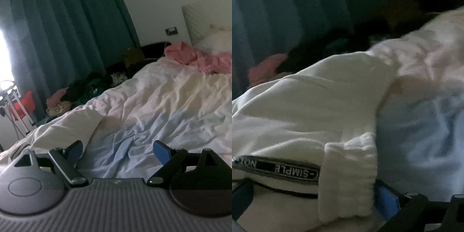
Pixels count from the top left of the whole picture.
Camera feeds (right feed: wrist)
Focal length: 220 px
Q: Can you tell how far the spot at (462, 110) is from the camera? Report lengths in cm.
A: That's 25.6 cm.
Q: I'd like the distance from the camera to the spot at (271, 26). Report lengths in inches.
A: Estimated at 50.4 in.
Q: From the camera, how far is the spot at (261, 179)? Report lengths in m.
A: I'd say 0.133 m.
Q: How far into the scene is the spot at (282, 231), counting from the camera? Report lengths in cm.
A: Its depth is about 13.8 cm.
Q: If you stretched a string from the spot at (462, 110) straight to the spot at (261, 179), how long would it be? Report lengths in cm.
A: 24.4 cm or so.
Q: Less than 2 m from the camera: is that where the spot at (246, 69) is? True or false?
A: True
